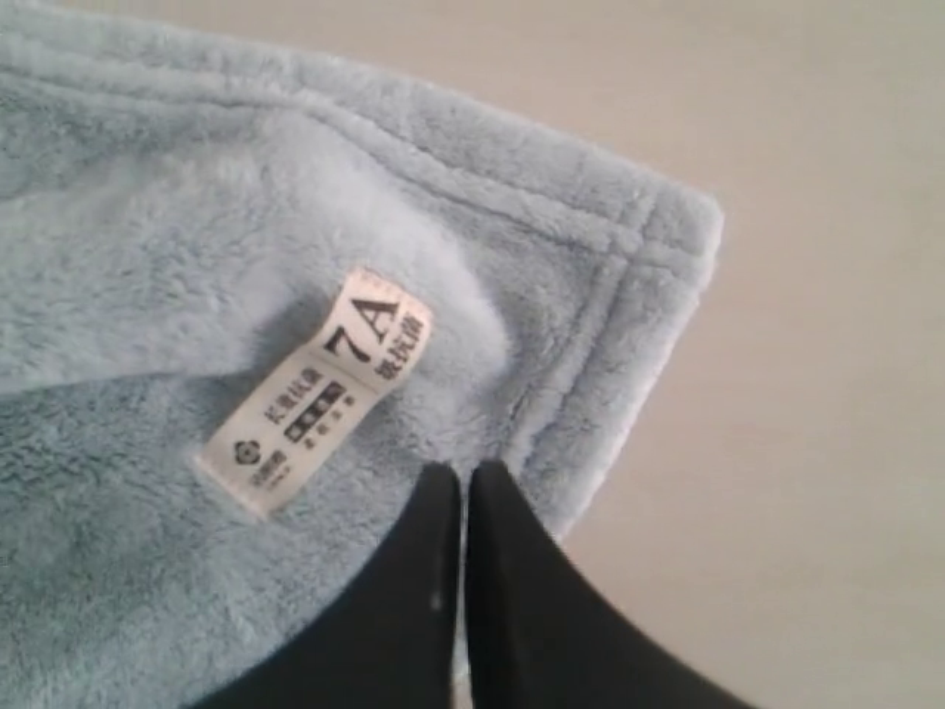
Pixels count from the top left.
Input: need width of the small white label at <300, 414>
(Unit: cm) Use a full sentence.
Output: The small white label at <300, 414> is approximately 2.0 cm in width.
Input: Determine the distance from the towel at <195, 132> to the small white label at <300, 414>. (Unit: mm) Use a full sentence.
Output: Between the towel at <195, 132> and the small white label at <300, 414>, the distance is 63 mm.
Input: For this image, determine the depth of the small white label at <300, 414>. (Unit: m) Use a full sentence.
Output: The camera sees the small white label at <300, 414> at a depth of 0.149 m.
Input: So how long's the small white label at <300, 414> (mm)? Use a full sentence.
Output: The span of the small white label at <300, 414> along its longest direction is 54 mm.
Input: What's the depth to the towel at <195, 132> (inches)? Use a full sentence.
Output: Relative to the camera, the towel at <195, 132> sits at a depth of 6.1 in.
